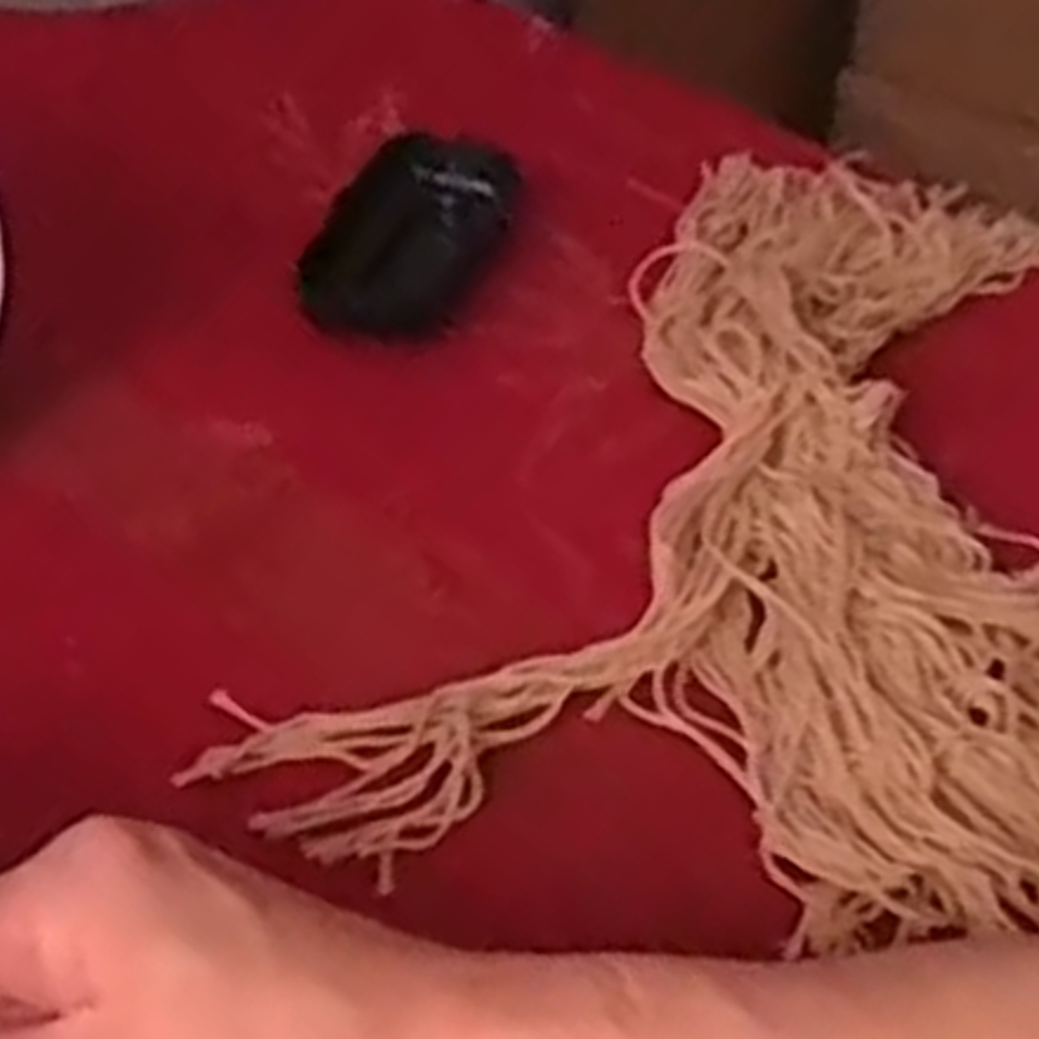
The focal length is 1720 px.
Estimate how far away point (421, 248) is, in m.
0.611
